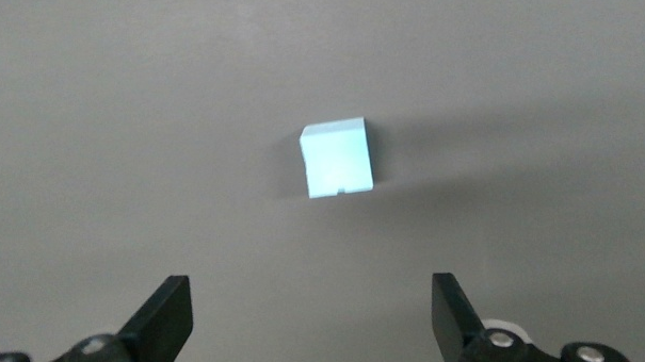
> Find the blue block. Give the pixel, then the depth in mm.
(338,158), 370 millimetres
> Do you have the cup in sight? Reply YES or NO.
NO.
